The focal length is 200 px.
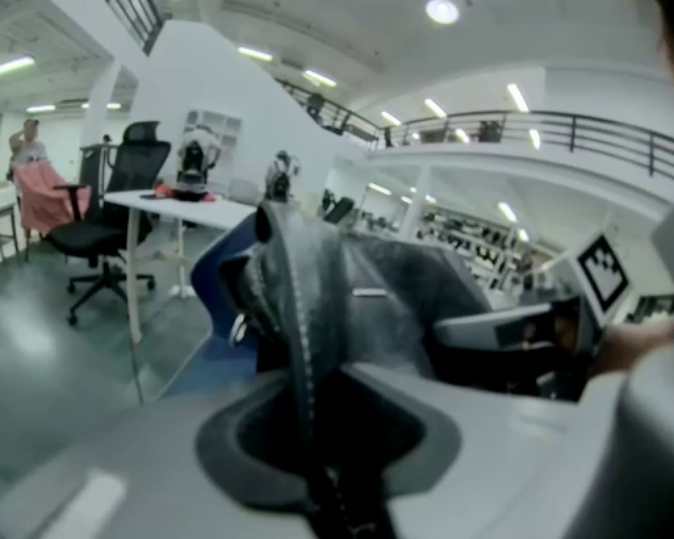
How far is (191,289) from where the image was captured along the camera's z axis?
1.27 m

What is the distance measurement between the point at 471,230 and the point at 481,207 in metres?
1.43

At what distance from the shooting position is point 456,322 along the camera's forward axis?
0.14 meters

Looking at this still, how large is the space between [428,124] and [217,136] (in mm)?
4489

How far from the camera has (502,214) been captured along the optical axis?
3.68 m

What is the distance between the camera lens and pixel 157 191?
0.69 metres

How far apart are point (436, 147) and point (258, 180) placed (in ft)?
11.30

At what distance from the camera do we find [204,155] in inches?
77.59

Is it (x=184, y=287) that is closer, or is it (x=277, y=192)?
(x=184, y=287)

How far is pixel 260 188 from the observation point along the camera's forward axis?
3.16m

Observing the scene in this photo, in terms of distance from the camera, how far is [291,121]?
3002mm

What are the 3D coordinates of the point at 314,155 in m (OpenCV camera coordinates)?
(-0.406, -2.193, 3.483)

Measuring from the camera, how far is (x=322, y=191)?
3.84 m

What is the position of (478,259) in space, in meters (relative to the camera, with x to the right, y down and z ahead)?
(2.569, -0.175, 3.203)

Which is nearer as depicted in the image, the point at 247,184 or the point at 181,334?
the point at 181,334

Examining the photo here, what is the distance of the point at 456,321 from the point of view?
14.6 cm

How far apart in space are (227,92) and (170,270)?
297.3 centimetres

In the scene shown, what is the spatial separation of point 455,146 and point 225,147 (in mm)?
3988

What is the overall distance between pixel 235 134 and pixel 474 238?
441.5 centimetres

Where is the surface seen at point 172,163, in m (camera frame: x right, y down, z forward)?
(-2.481, -1.634, 2.238)

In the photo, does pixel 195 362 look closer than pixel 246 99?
Yes

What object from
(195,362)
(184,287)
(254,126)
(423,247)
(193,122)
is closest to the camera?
(423,247)

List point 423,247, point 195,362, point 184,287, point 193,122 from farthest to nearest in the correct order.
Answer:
1. point 193,122
2. point 184,287
3. point 195,362
4. point 423,247
